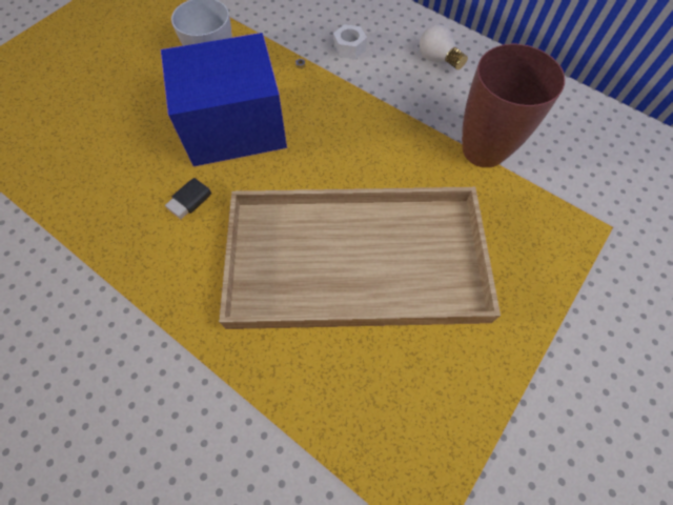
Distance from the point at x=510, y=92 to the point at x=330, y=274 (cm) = 23.2
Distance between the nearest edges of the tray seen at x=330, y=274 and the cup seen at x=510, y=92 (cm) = 3.3
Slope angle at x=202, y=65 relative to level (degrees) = 0
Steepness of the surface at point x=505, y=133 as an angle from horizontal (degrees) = 86
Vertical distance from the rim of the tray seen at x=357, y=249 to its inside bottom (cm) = 1.7
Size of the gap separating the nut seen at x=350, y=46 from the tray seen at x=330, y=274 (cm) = 18.6
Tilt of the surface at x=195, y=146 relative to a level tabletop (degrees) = 90
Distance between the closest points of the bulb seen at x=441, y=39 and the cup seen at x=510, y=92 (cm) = 7.1
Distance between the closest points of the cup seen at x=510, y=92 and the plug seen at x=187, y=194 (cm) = 23.5
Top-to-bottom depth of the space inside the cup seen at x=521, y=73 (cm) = 9.0
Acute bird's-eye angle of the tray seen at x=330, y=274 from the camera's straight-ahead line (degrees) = 88
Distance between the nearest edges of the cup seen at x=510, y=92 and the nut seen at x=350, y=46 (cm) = 14.9
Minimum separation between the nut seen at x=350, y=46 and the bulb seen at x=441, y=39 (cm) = 5.7
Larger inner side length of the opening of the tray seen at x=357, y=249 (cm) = 20.5
